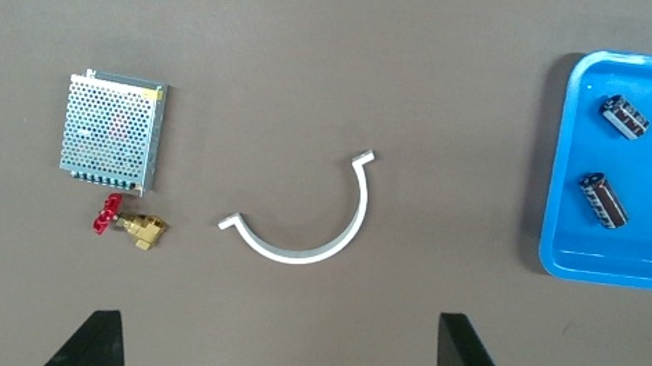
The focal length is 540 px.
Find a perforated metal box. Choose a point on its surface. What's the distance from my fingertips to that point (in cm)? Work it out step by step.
Where the fingertips would meet: at (280, 342), depth ≈ 16.4 cm
Perforated metal box: at (113, 112), depth ≈ 59.8 cm
Ahead = object depth - fingertip depth = 59.8 - 16.4 = 43.4 cm
Right of the fingertips ≈ -21.4 cm
Down from the fingertips ≈ -9.3 cm
Total distance = √(ahead² + right² + down²) = √(43.4² + (-21.4)² + (-9.3)²) = 49.3 cm
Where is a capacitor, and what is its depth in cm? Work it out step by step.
Position in the image: (596, 188)
Edge pixels: (588, 174), (618, 227)
Apparent size = √((618 - 588)² + (227 - 174)²) = 61 px
True size ≈ 6.8 cm
Depth = focal length × true size / apparent size = 540 × 6.8 / 61 = 60.2 cm
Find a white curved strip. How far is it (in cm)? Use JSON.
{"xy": [323, 252], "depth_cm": 62.7}
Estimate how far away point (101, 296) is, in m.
0.663
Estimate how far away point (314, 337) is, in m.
0.663
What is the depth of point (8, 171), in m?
0.645
